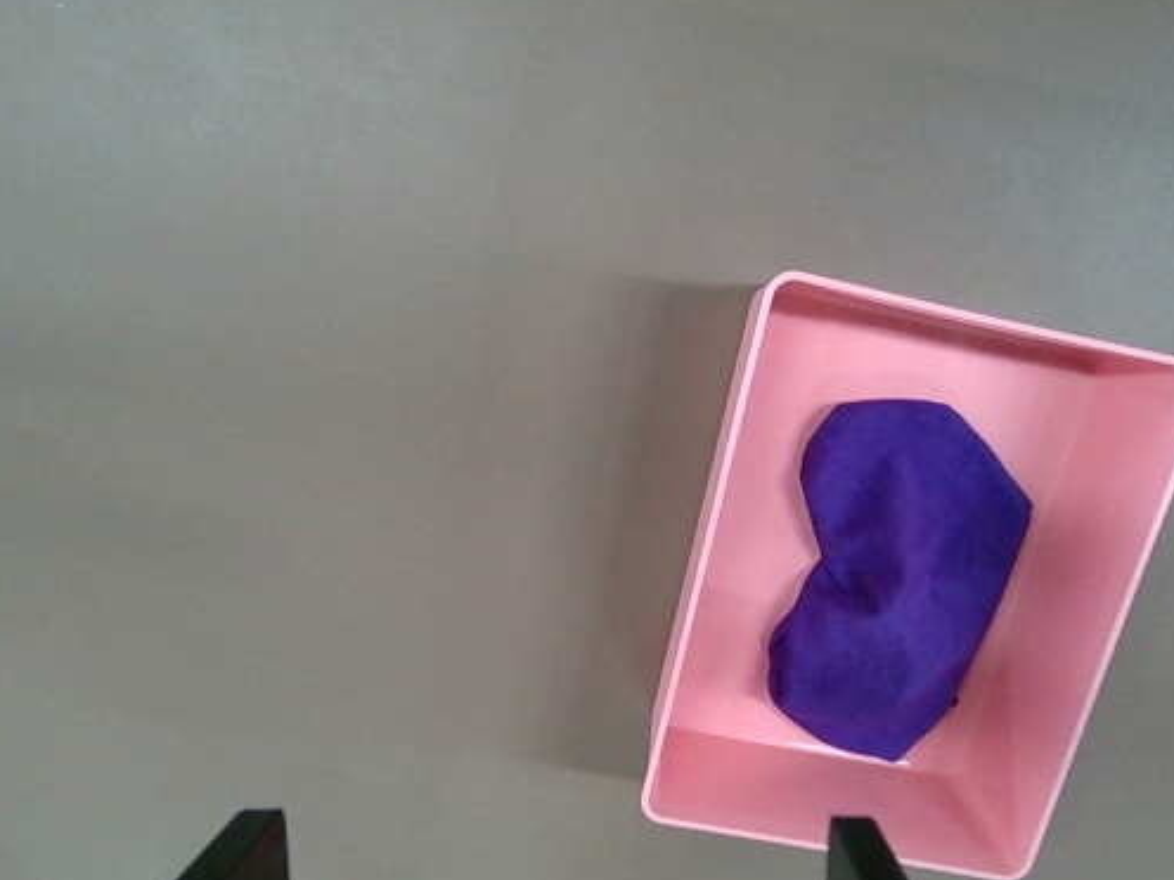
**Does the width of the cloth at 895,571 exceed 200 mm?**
no

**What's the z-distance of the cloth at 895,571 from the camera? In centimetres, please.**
56.3 cm

